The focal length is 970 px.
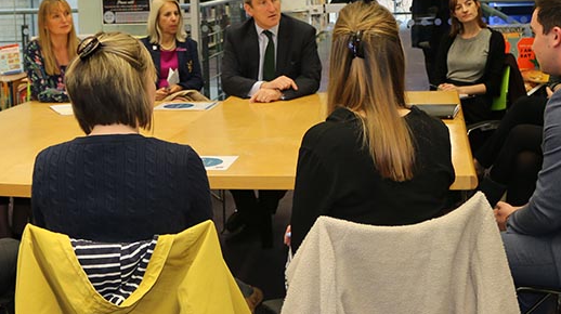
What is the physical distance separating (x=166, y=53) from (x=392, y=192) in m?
3.59

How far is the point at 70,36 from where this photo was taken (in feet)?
17.3

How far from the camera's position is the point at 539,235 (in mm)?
2913

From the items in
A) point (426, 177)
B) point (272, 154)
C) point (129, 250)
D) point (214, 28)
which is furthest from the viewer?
point (214, 28)

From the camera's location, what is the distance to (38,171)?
2301mm

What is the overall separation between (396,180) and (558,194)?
58 centimetres

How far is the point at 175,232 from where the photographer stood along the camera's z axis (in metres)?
2.29

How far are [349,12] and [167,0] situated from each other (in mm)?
3351

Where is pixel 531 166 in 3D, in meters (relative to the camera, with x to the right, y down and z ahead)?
(1.16, 0.04, 4.60)

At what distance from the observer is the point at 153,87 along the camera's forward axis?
2497 mm

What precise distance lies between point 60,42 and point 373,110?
3.17 metres

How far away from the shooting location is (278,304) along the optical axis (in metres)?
2.57

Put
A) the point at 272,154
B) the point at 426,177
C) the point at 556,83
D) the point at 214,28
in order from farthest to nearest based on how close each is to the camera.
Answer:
the point at 214,28, the point at 556,83, the point at 272,154, the point at 426,177

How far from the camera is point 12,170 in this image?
130 inches

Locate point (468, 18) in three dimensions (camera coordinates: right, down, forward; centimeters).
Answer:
(112, -83, 588)

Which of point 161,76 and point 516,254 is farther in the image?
point 161,76

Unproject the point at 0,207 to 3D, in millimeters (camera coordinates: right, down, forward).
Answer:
(-1362, 246, 4672)

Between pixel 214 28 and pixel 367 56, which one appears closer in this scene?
pixel 367 56

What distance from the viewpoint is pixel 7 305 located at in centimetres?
292

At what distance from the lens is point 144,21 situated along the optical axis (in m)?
7.61

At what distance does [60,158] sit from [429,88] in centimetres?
539

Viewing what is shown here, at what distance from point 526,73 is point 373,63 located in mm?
4386

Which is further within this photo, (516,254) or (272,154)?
(272,154)
